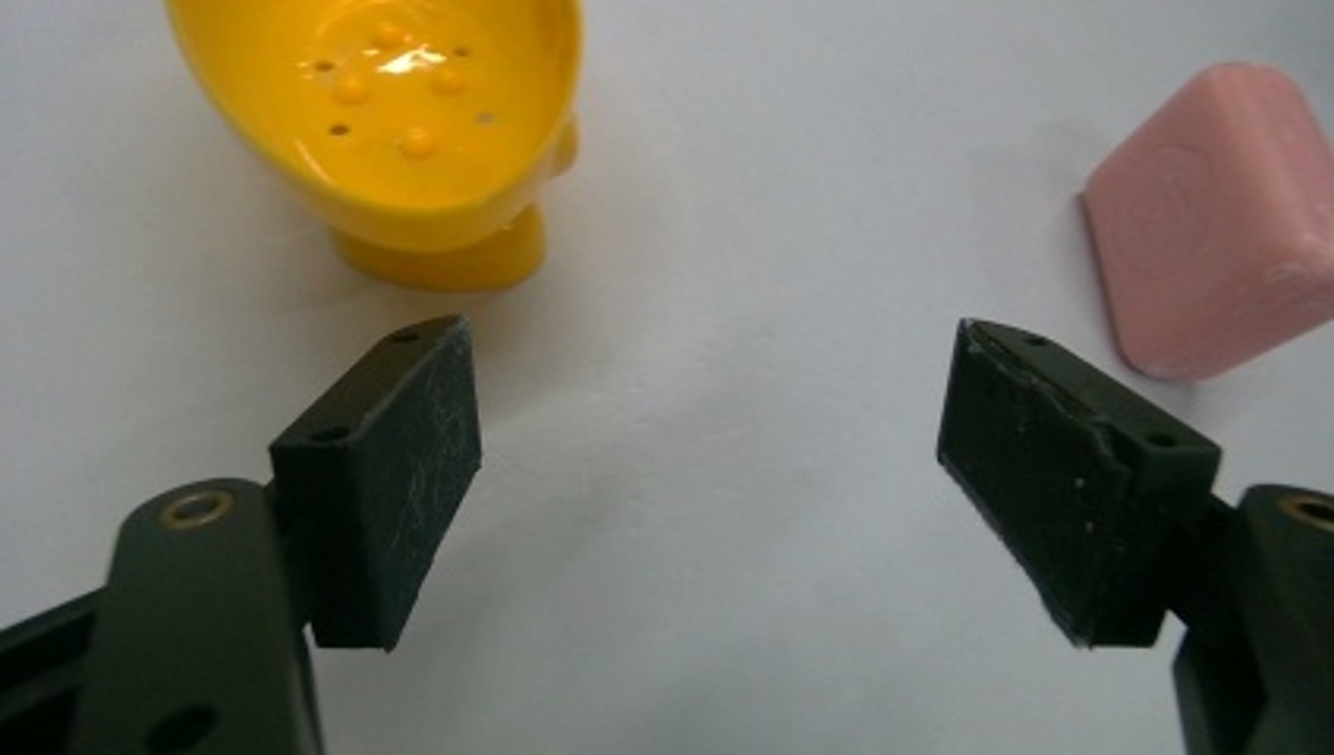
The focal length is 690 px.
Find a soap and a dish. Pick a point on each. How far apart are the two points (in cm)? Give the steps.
Soap: at (1216, 221), depth ~ 17.1 cm
Dish: at (410, 108), depth ~ 15.6 cm
Gap in the image plane ~ 19.8 cm
Depth gap = 17.1 - 15.6 = 1.5 cm
Straight-line distance = sqrt(gap in the image plane**2 + depth gap**2) = sqrt(19.8**2 + 1.5**2) = 19.9 cm
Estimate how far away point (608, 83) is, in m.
0.208
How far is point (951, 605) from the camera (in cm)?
15.0
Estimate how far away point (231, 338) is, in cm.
14.8
